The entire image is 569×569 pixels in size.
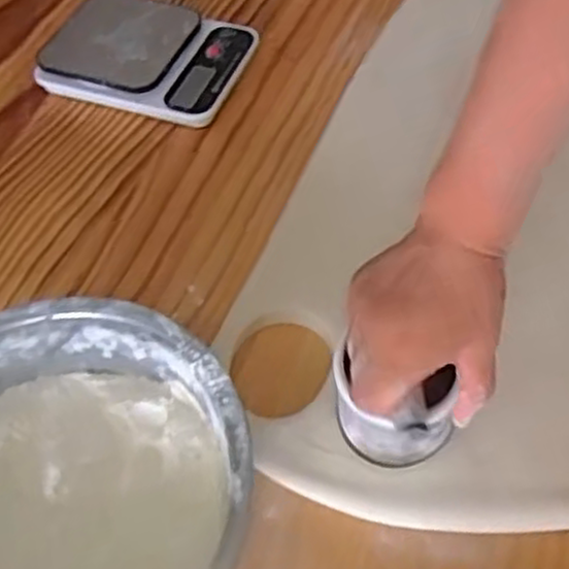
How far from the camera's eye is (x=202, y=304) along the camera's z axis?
565 millimetres

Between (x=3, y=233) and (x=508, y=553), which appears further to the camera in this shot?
(x=3, y=233)

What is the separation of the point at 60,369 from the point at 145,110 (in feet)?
0.82

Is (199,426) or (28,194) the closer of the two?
(199,426)

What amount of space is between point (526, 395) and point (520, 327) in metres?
0.04

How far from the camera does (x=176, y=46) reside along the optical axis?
26.08 inches

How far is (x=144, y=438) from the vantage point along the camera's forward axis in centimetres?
47.7

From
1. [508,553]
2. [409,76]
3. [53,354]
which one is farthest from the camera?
[409,76]

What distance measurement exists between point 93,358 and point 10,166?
9.27 inches

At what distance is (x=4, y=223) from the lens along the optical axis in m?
0.63

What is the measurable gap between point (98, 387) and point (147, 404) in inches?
1.49

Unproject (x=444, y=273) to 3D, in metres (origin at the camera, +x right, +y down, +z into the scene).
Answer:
(0.085, -0.006, 0.397)

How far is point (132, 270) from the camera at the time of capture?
59.0cm

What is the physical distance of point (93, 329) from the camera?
1.591 ft

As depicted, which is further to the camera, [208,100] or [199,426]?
[208,100]

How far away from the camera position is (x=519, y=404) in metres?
0.47

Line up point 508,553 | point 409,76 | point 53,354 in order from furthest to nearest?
point 409,76, point 53,354, point 508,553

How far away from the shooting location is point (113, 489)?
46.2 centimetres

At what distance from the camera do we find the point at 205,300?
566 millimetres

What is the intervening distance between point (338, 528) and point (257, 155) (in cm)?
31.1

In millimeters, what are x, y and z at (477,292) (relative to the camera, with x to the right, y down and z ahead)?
(104, 4, 400)

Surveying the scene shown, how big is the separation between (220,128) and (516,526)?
0.39 metres

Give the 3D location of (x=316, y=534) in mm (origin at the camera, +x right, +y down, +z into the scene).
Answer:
(21, 144, 468)
